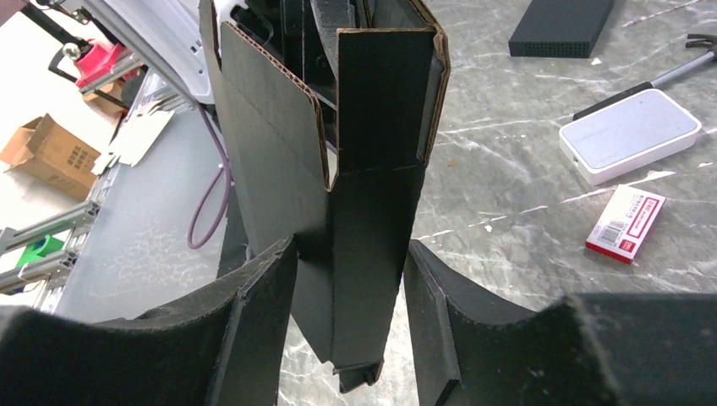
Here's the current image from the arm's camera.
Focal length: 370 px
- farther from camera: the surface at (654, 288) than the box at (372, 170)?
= yes
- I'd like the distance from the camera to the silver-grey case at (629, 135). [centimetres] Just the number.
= 35.9
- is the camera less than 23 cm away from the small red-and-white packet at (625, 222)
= no
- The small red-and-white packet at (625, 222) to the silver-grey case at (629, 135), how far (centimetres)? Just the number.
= 9.5
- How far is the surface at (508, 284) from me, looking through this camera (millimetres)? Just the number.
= 354
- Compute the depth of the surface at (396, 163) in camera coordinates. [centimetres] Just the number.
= 9.7
